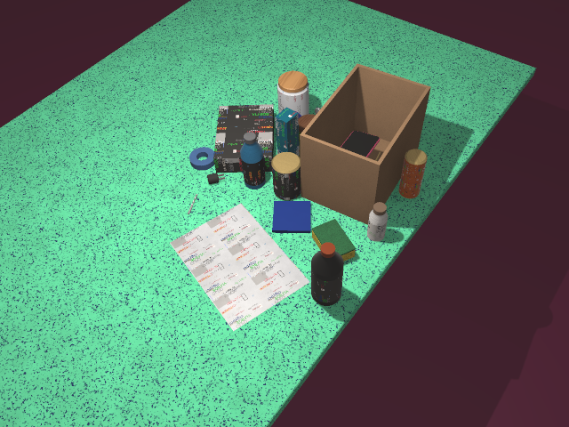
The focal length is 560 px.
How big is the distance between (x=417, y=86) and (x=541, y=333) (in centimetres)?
125.1

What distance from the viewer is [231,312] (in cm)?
125.7

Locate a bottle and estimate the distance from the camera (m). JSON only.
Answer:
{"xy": [326, 275], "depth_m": 1.161}

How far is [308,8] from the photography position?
6.578 feet

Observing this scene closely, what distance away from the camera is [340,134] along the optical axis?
1.524 meters

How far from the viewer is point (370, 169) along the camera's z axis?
1.245 m

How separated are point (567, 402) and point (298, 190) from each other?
1308 millimetres

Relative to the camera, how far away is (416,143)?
58.83 inches

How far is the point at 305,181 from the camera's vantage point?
4.608 feet

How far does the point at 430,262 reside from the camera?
2.345 metres

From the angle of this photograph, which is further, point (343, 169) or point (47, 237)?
point (47, 237)

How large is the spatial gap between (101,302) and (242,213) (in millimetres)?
400

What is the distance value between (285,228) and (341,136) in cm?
32.8

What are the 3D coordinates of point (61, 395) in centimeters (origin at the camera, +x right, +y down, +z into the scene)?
(-45.8, 37.4, 115.4)

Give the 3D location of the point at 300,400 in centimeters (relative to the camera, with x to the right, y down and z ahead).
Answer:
(5.6, 66.9, 200.5)

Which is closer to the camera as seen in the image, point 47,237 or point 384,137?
point 47,237

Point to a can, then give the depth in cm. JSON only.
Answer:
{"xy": [412, 173], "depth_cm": 136.5}

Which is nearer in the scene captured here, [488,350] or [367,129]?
[367,129]

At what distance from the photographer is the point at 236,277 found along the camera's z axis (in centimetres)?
131.5
